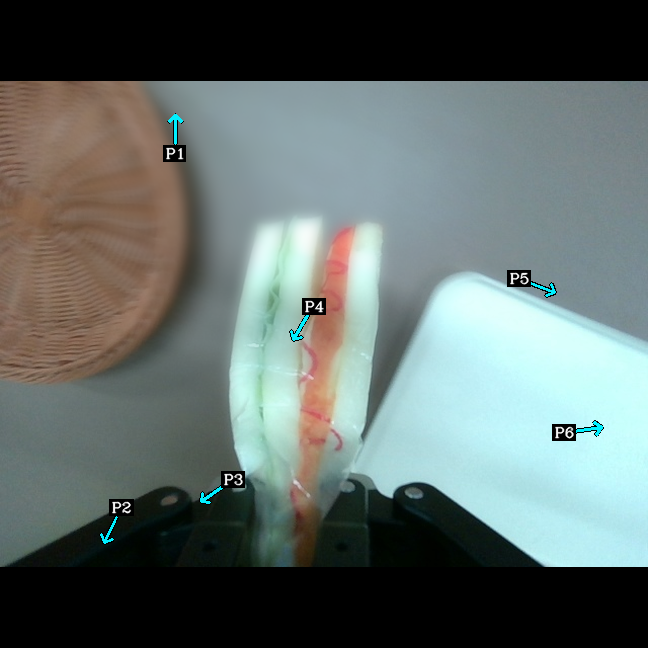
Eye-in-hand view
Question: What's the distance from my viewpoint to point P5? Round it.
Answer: Looks like 36 cm.

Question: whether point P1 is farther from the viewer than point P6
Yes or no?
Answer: No

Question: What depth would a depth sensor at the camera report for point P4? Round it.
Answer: Its depth is about 13 cm.

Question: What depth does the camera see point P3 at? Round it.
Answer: Maybe 11 cm.

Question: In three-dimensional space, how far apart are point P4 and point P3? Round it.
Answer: They're about 6 cm apart.

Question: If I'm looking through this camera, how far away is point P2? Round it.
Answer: I'd estimate 9 cm.

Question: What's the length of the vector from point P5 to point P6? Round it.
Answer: Estimated: 15 cm.

